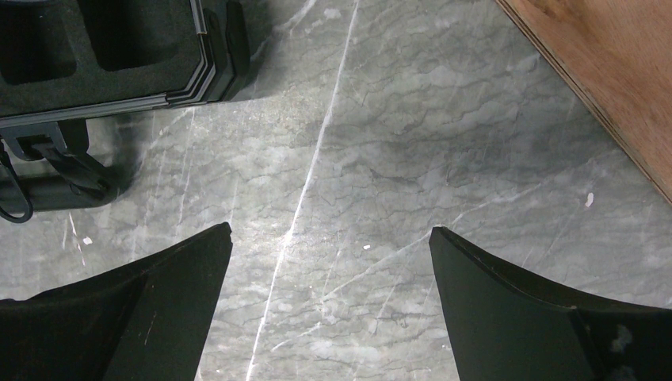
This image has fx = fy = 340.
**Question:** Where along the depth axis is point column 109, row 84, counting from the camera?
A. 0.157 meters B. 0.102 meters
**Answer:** A

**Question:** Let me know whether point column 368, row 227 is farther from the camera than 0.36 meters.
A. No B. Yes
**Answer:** A

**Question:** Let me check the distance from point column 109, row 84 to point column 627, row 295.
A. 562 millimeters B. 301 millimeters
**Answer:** B

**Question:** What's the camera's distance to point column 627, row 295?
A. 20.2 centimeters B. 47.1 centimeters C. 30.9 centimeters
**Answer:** A

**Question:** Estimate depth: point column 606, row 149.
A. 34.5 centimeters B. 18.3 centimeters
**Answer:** B

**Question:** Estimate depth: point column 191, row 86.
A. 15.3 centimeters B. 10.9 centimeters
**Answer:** A

